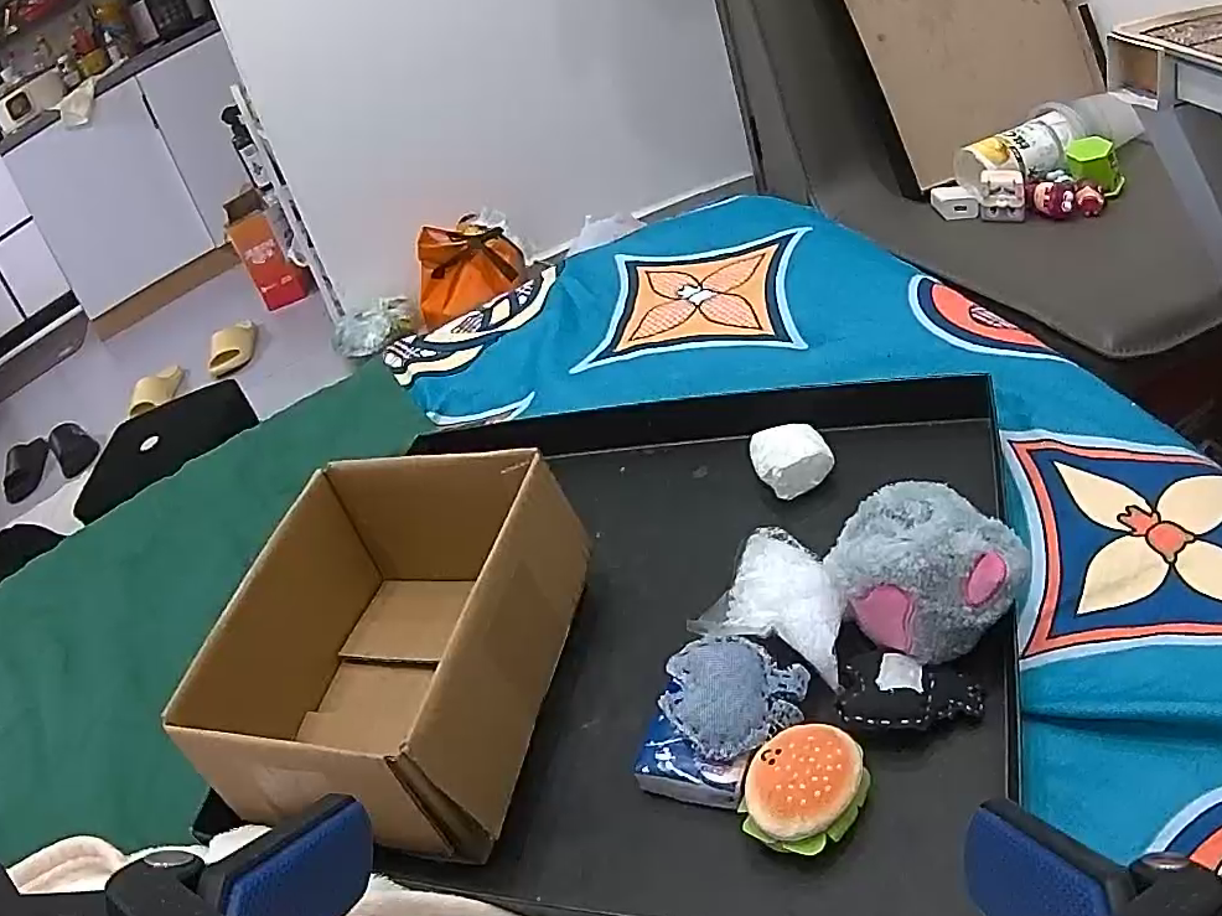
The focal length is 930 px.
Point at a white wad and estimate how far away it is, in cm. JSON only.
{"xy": [792, 460], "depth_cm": 51.7}
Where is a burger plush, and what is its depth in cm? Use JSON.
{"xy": [804, 770], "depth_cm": 37.9}
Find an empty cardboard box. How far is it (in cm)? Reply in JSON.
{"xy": [381, 656], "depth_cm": 51.7}
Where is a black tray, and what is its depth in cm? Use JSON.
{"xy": [641, 879], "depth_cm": 39.5}
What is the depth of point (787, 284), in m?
0.713
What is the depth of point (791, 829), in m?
0.365
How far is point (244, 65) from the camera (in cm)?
132.9
